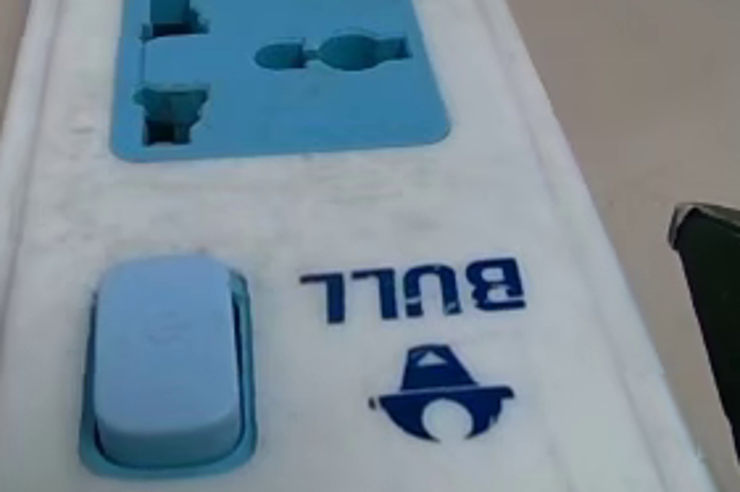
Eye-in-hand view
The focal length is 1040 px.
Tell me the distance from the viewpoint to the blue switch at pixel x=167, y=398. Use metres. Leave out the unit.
0.072
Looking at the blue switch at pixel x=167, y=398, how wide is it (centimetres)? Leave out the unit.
1.1
